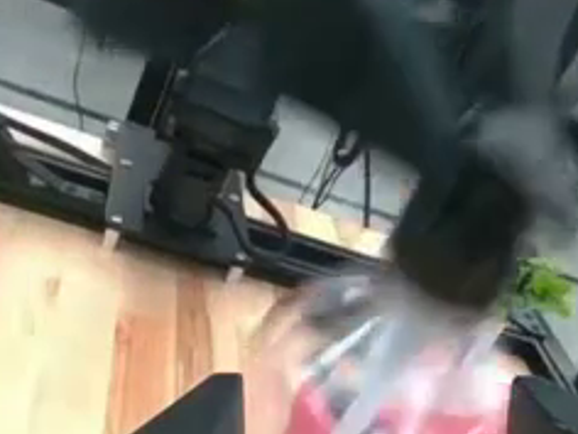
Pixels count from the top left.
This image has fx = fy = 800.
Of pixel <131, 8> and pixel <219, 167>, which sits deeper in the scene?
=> pixel <219, 167>
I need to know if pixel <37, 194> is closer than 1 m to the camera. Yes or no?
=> yes
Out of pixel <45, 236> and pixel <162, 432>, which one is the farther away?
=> pixel <45, 236>
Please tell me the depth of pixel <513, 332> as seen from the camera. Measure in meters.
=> 0.801
